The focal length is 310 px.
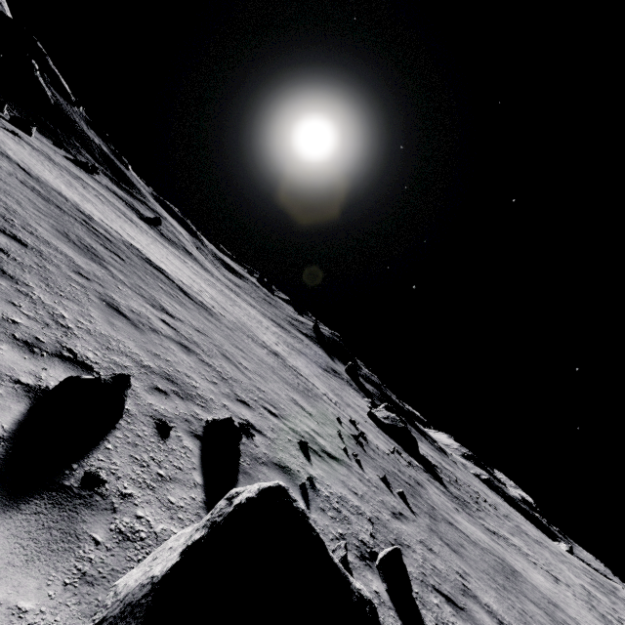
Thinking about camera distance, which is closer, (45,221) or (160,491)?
(160,491)

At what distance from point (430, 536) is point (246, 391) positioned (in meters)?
6.91

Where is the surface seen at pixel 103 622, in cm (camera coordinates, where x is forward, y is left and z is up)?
(188, 126, -187)

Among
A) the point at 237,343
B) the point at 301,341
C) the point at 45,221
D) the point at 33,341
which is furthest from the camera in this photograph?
the point at 301,341

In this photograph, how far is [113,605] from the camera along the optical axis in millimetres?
1964

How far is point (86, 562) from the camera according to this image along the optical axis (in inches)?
86.1

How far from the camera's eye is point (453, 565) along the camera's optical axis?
27.5ft

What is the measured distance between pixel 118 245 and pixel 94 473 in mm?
13599

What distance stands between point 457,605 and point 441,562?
180 centimetres

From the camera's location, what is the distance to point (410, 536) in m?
7.95

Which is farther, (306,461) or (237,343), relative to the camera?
(237,343)

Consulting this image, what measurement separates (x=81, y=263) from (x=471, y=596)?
12.5 metres

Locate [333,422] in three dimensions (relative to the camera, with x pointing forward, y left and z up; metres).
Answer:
(14.06, -0.94, -4.94)

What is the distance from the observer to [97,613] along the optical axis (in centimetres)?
196

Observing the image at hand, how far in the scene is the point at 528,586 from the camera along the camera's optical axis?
13164 mm

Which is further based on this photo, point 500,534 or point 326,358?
point 326,358

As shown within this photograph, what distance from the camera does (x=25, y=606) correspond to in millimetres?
1771

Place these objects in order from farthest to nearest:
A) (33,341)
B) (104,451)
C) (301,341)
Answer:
(301,341), (33,341), (104,451)

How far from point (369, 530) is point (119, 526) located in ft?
17.5

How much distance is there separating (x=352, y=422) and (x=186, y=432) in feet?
48.1

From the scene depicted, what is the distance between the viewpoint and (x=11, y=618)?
169 centimetres

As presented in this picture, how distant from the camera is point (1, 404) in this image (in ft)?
9.12

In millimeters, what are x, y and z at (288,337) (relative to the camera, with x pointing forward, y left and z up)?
(50969, 3902, -4062)
